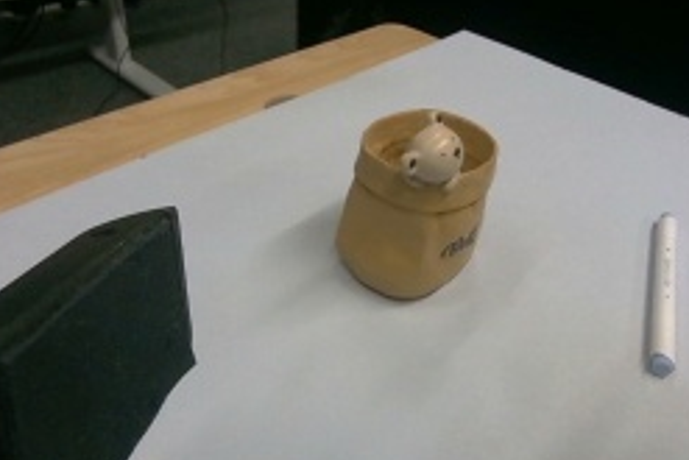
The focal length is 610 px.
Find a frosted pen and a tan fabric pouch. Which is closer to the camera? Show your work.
Frosted pen: pixel (662, 299), depth: about 34.8 cm
Tan fabric pouch: pixel (408, 230), depth: about 30.6 cm
Depths: 30.6 < 34.8
Closer to the camera: tan fabric pouch
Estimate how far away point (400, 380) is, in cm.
29.0
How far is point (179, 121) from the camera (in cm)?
48.5
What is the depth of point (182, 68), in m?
1.830
